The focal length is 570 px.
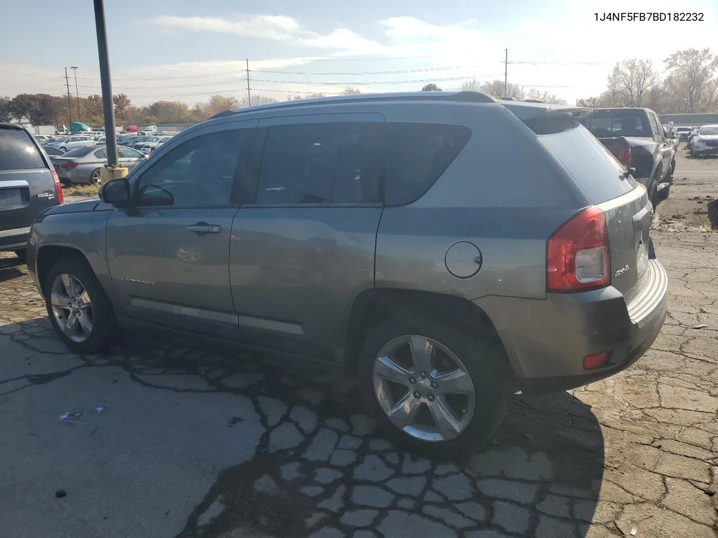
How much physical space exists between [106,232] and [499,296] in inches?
122

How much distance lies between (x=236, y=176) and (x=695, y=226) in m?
8.89

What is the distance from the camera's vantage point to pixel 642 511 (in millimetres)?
2668

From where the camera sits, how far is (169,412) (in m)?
3.74

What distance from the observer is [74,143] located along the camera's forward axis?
39312 millimetres

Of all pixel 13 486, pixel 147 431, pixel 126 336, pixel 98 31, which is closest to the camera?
pixel 13 486

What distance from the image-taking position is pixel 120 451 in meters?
3.27

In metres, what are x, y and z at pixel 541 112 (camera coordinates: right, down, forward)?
(0.98, -0.84, 3.08)

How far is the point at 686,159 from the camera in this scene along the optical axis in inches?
1110

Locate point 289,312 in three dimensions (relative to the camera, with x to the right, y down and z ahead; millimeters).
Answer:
(-430, 268, 3523)

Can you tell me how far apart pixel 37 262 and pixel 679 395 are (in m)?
5.09

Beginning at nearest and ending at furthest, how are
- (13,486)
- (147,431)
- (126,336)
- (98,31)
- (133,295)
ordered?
(13,486) < (147,431) < (133,295) < (126,336) < (98,31)

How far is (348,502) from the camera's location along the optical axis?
278 cm

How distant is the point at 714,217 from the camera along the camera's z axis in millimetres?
10422

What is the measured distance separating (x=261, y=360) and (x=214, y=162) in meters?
1.59

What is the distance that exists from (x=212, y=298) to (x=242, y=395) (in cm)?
70

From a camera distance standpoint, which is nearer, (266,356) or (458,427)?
(458,427)

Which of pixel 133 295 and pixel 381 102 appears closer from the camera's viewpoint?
pixel 381 102

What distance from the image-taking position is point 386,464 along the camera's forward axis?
3113 mm

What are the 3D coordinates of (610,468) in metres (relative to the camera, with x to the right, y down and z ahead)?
(1.32, 1.05, 3.02)

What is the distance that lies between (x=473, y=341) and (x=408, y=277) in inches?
18.2

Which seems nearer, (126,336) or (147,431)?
(147,431)

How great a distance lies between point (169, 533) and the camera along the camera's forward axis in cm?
259
